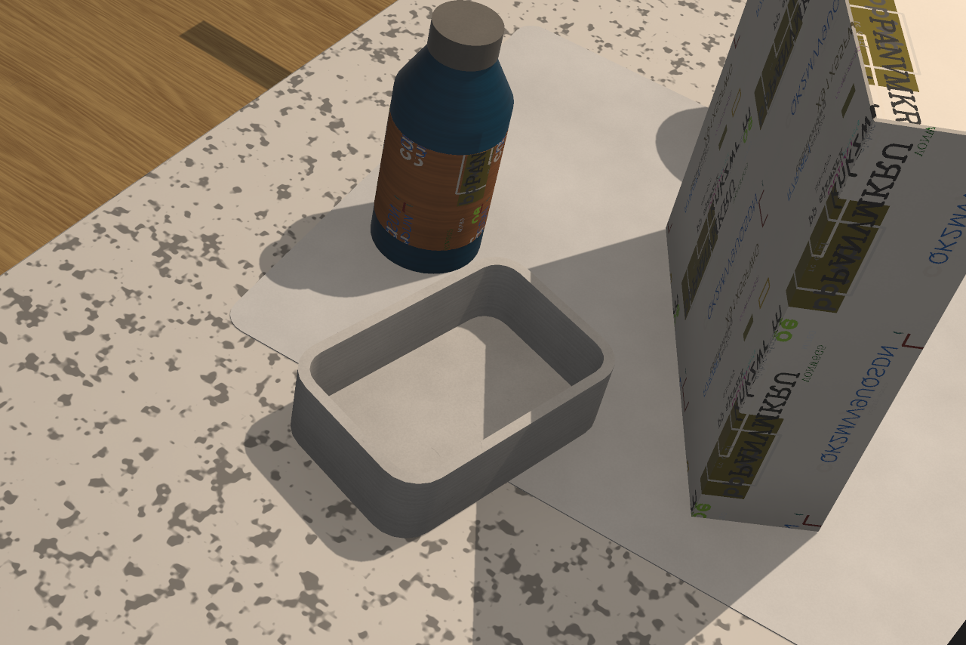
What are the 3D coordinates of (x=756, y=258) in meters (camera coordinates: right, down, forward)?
(0.103, -0.024, 0.579)

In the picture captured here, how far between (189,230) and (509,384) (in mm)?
161

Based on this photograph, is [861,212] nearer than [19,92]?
Yes

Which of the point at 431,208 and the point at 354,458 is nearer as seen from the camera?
the point at 354,458

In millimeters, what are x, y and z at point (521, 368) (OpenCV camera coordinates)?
(17, 20, 659)

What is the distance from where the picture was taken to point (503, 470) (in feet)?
2.000

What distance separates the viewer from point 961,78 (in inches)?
19.47

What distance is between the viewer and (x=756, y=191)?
59.1cm

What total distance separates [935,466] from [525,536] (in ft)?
0.626

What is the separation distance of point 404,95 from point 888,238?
220 mm

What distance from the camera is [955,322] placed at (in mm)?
731

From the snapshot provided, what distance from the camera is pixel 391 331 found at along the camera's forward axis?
2.070 ft

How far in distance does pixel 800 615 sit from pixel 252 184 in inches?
12.30

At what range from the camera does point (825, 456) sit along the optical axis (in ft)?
1.947

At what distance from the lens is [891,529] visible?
638 millimetres

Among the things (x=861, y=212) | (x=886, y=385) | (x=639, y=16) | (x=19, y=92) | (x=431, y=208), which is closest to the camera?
(x=861, y=212)

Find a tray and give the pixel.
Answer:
(448,394)

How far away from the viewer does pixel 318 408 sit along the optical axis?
58.9 centimetres
